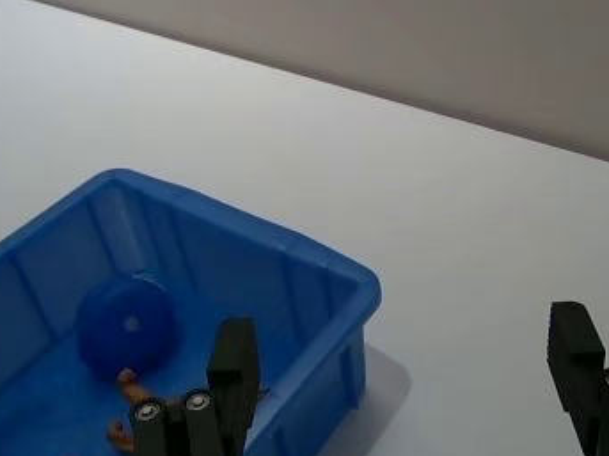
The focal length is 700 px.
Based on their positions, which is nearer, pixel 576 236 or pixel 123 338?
pixel 123 338

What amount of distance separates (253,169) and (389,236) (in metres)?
0.123

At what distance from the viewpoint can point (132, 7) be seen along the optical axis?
0.681 m

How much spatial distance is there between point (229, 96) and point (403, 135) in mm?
155

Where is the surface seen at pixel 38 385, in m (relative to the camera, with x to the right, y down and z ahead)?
(-0.133, 0.079, 0.379)

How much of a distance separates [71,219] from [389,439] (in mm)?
195

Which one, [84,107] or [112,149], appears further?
[84,107]

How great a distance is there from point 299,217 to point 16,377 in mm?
183

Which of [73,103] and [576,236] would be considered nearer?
[576,236]

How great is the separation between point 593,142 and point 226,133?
273 millimetres

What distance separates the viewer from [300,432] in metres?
0.303

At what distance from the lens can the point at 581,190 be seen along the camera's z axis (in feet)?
1.465

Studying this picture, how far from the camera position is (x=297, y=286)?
343 mm

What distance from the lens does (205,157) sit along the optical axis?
524mm

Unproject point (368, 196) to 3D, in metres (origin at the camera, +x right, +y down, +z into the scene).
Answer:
(0.044, -0.022, 0.470)

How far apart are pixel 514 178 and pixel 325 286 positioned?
0.198 metres

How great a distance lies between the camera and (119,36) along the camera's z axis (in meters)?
0.676

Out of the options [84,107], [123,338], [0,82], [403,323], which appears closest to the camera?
[123,338]

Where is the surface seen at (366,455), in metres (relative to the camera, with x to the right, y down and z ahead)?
(0.029, 0.104, 0.331)

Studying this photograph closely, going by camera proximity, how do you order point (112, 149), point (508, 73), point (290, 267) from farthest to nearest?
point (112, 149), point (508, 73), point (290, 267)

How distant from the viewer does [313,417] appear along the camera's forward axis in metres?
0.309

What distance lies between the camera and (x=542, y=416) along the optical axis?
0.332m

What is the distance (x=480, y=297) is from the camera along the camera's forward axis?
39.3 cm
